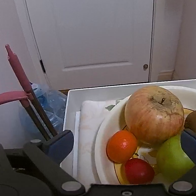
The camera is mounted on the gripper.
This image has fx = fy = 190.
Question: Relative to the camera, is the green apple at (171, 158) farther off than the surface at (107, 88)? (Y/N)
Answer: N.

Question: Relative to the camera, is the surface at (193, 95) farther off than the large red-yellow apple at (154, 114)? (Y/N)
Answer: Y.

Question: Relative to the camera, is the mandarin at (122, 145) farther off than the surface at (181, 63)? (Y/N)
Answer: N.

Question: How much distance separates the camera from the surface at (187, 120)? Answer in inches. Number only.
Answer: 8.5

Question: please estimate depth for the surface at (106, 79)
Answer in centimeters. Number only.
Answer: 139.8

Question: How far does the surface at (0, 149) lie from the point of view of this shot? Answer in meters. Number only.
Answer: 0.091

